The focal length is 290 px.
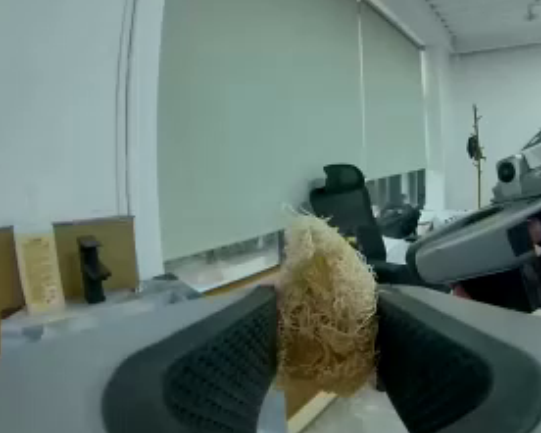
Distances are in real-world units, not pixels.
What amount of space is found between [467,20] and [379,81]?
2142mm

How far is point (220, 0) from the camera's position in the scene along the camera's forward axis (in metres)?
1.209

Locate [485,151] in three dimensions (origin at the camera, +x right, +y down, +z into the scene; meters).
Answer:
(2.987, -0.784, 3.413)

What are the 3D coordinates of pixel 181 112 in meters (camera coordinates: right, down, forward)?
(-0.390, -0.426, 1.201)

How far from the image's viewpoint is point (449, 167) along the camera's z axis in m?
3.633

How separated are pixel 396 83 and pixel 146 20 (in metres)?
2.723

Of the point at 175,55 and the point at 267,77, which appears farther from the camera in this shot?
the point at 267,77

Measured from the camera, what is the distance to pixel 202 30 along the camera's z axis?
1.186 m

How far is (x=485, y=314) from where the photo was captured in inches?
2.63

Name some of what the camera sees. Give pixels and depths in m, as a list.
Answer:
- scrubber (328, 322): 0.096 m

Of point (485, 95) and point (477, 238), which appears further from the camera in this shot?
point (485, 95)

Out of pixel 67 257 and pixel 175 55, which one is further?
pixel 175 55

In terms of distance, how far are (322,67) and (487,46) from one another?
348.6 centimetres

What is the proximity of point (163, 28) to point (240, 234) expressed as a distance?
3.346ft

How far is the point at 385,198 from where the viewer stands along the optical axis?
2.834 metres

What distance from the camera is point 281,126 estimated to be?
5.344 feet

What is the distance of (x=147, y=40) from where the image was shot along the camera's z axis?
2.796ft

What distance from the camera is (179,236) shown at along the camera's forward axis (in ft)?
4.271
